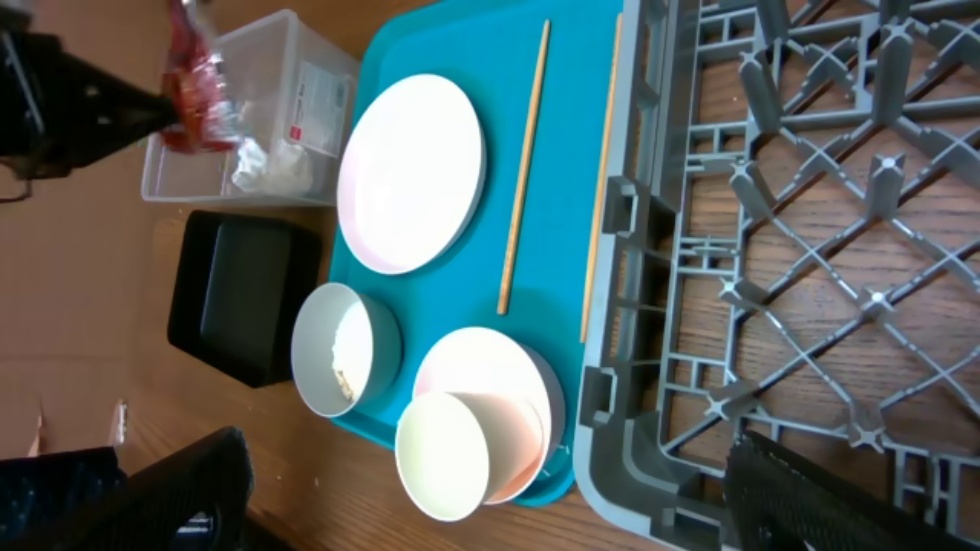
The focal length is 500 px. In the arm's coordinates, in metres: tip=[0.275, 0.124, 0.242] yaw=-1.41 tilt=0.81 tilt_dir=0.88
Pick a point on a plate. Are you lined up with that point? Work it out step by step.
Plate: pixel (414, 166)
Going straight down, the gripper lands at: (713, 385)
Error right in the image: about -0.261 m
Error up in the image: about 0.190 m
Image right, in the arm's axes = (cos(yaw), sin(yaw)) = (cos(-1.41), sin(-1.41)) = (0.160, -0.987)
Image up, in the arm's axes = (-sin(yaw), cos(yaw)) = (0.987, 0.160)
Move = error right * image right + error up * image up = -0.261 * (0.160, -0.987) + 0.190 * (0.987, 0.160) = (0.146, 0.288) m
New position = tip + move = (0.275, 0.124) + (0.146, 0.288) = (0.421, 0.412) m
Distance to move = sqrt(0.146^2 + 0.288^2) = 0.323 m
Lined up (within 0.02 m)? 0.323 >= 0.02, so no
